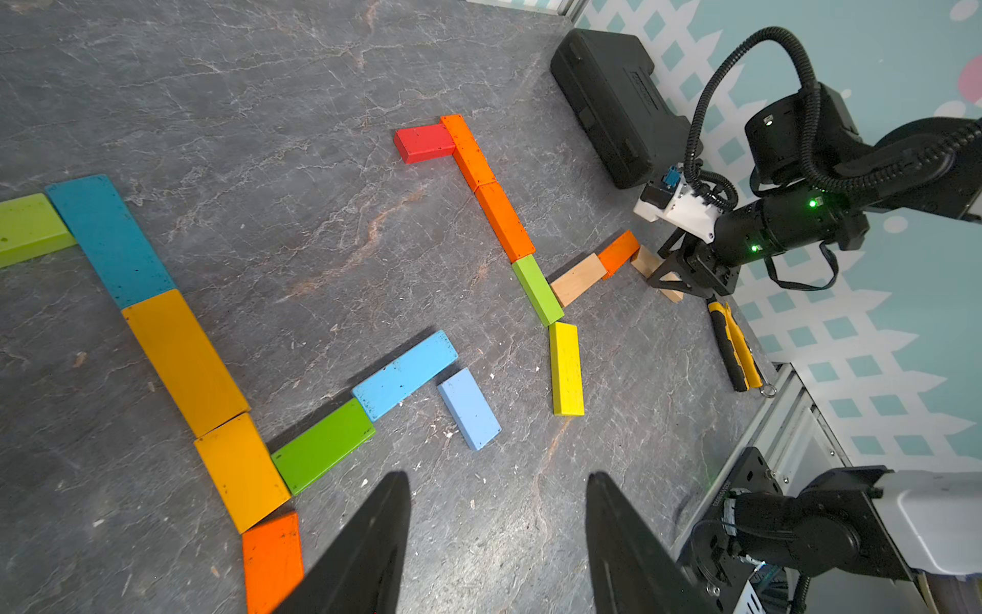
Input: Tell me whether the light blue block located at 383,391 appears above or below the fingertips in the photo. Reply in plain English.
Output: In the photo, the light blue block located at 383,391 is above the fingertips.
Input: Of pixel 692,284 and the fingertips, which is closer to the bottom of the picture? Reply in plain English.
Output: The fingertips are closer to the bottom edge than pixel 692,284.
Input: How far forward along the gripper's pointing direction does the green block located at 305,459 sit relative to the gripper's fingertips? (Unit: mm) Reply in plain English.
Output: Ignoring sideways offset, the green block located at 305,459 is ahead of the fingertips along the approach axis by 96 millimeters.
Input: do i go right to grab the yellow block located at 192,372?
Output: no
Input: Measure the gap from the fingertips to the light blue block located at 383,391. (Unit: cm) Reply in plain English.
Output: The distance from the fingertips to the light blue block located at 383,391 is 19.1 centimeters.
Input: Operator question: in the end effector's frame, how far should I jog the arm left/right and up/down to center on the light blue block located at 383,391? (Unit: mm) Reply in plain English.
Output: Aligning the claw with the light blue block located at 383,391 in gripper coordinates takes 86 millimeters to the left and 92 millimeters down.
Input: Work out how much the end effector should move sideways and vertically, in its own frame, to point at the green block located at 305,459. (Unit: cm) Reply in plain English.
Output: The sideways and vertical offset from the gripper's axis to the green block located at 305,459 is 12.7 centimeters to the left and 10.5 centimeters down.
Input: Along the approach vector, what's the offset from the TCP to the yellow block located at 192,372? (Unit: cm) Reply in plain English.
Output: The forward offset of the yellow block located at 192,372 from the gripper's fingertips along the tool axis is 11.2 centimeters.
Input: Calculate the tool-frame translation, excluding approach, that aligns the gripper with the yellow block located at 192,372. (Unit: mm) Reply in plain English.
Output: In the tool frame, pointing the fingers straight at the yellow block located at 192,372 calls for a shift of 193 millimeters to the left and 50 millimeters down.
